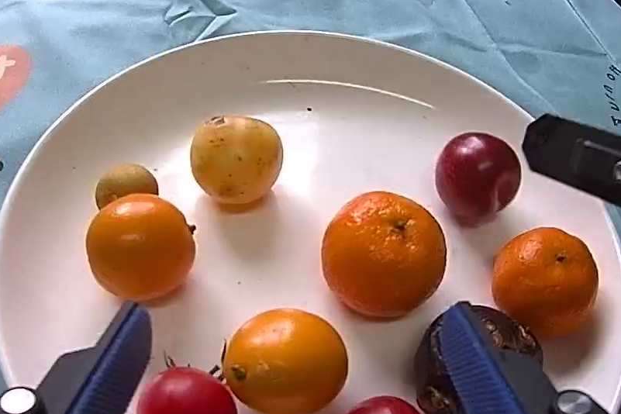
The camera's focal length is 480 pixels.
(1) Give your best guess for how wide the large orange fruit at (382, 246) is. Give it in cm. Roughly is fine.
Solution: 4 cm
(2) From the camera's point of view, which is nearer: the dark wrinkled fruit at (439, 401) or the red fruit at (477, 167)?
Solution: the dark wrinkled fruit
